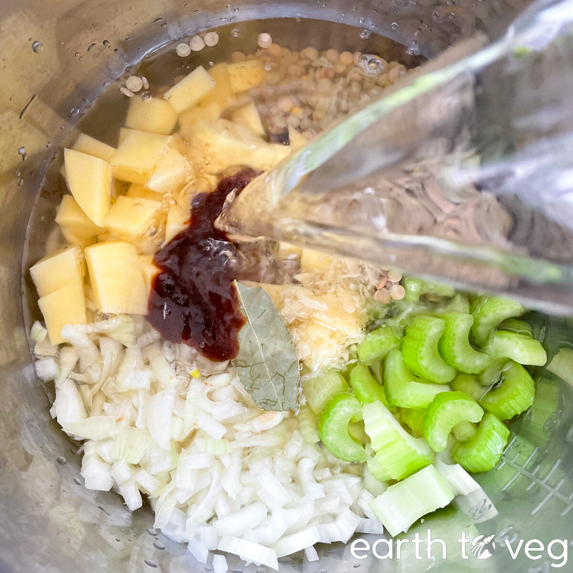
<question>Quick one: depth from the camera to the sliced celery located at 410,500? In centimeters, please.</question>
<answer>roughly 25.4 centimeters</answer>
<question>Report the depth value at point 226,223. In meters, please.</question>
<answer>roughly 0.278 meters</answer>
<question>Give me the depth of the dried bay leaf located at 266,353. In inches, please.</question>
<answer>roughly 10.6 inches</answer>
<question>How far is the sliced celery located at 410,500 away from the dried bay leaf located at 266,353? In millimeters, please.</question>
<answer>roughly 77 millimeters</answer>
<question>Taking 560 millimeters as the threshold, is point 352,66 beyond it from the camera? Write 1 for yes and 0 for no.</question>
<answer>0</answer>
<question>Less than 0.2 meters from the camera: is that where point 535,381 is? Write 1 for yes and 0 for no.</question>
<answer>0</answer>
